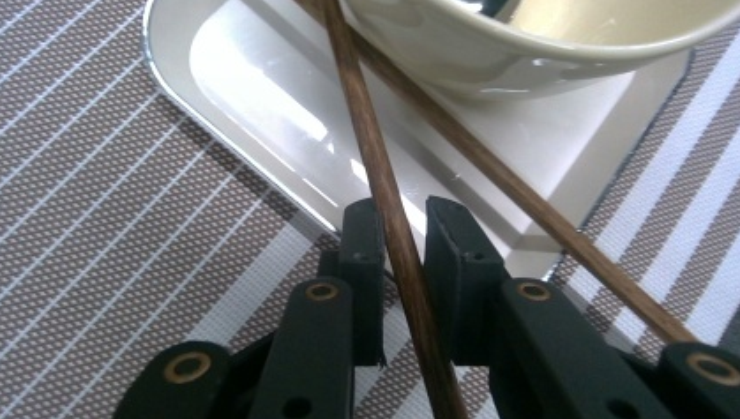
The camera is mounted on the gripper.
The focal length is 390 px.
[INFO] the spot at pixel (246, 190) z distance from camera: 5.1 inches
[INFO] the striped placemat at (103, 174) or the cream bowl at (490, 50) nearer camera: the cream bowl
[INFO] the white tray at (262, 112) camera range: 5.2 inches
[INFO] sensor-to-spot at pixel (483, 92) distance: 4.4 inches
